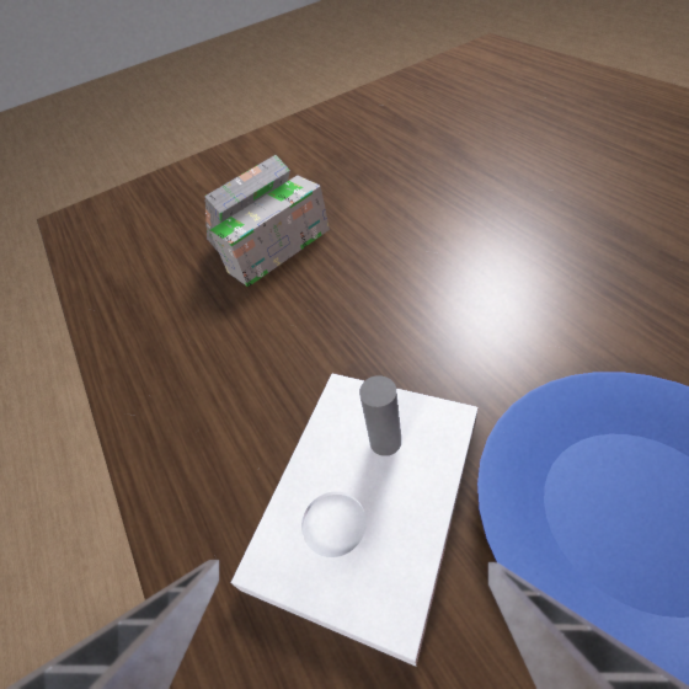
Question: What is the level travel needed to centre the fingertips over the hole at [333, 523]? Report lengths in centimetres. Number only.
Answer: 8.7

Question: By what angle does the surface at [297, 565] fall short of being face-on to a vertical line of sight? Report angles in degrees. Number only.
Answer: 0

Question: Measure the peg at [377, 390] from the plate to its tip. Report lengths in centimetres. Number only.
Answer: 6.4

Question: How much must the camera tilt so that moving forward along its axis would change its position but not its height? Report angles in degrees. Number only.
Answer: 49

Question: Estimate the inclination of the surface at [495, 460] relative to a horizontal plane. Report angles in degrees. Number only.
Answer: 21

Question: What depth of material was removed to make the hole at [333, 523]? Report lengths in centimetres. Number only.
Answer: 0.5

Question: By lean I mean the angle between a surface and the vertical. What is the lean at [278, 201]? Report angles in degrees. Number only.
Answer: 90

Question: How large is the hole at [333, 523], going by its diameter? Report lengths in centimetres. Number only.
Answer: 4.3

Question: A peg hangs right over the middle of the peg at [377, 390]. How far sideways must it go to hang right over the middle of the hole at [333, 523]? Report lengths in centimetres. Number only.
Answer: 6.8

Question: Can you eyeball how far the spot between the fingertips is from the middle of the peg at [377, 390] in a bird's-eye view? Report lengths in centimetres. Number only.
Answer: 13.6

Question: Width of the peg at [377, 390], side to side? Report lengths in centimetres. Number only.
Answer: 2.4

